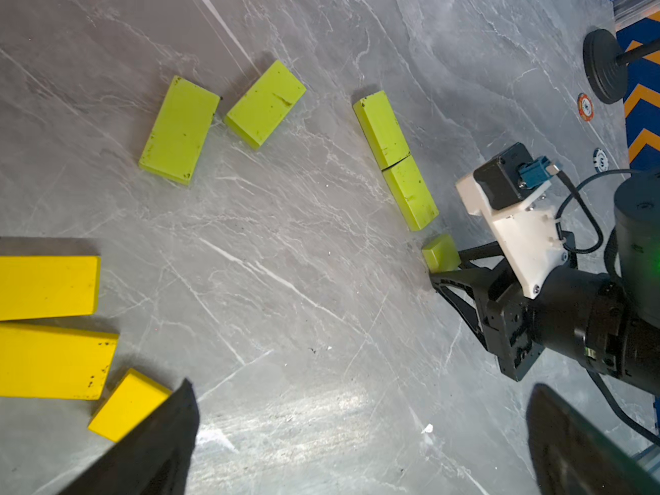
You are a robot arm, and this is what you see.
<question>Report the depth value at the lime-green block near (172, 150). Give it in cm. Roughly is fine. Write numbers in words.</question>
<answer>Twenty-one centimetres.</answer>
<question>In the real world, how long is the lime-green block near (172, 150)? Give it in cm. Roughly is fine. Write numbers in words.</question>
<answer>Six centimetres.</answer>
